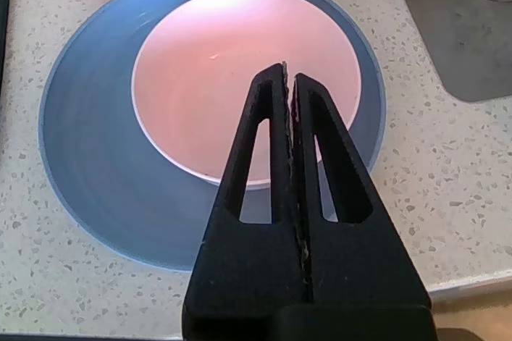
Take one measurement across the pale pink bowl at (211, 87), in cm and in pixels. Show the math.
Physical size ≈ 11.9 cm
Edge pixels: (137, 119), (342, 31)
Size in the image = √((342 - 137)² + (119 - 31)²) = 223 px
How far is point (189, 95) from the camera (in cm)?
28.4
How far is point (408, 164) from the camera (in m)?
0.270
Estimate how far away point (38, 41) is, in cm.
32.6
